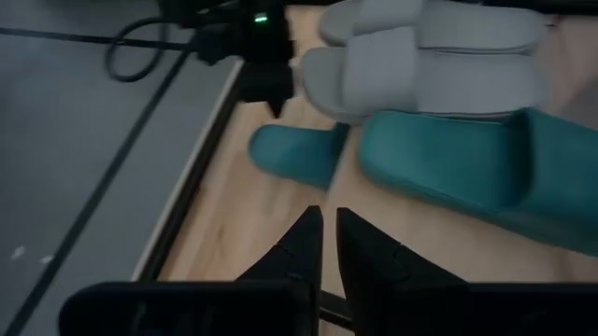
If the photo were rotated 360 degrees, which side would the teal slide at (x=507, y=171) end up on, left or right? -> Right
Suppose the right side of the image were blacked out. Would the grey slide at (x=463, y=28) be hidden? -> Yes
